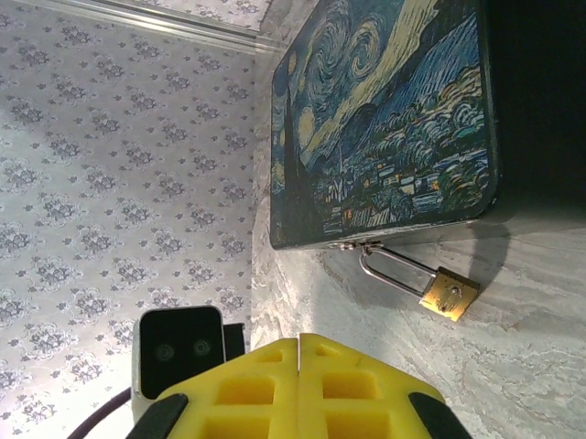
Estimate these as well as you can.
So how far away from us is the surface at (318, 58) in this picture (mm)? about 254 millimeters
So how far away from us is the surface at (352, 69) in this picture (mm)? about 208 millimeters
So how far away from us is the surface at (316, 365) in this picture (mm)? about 75 millimeters
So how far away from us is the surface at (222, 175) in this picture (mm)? about 769 millimeters
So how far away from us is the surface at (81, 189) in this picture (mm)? about 665 millimeters
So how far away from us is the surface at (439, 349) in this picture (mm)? about 247 millimeters
